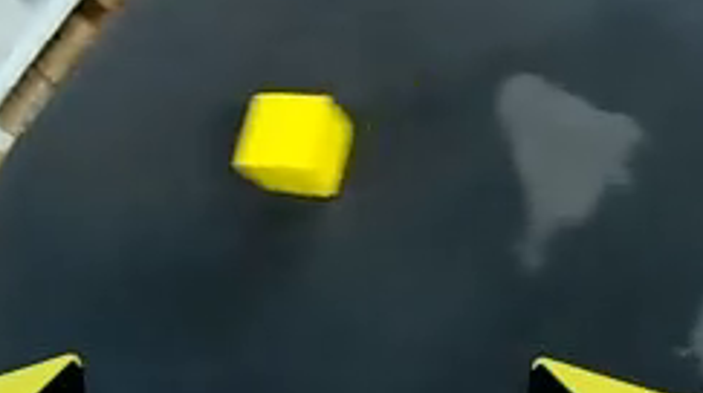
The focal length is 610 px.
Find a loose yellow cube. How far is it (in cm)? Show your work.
Position in the image: (296, 143)
Opposite edges: (239, 131), (350, 153)
Apparent size = √((350 - 239)² + (153 - 131)²) = 113 px
Real size ≈ 4.5 cm
Distance = focal length × real size / apparent size = 610 × 4.5 / 113 = 24.3 cm
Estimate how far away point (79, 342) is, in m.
0.263
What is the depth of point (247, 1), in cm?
30.7
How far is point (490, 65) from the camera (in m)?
0.241
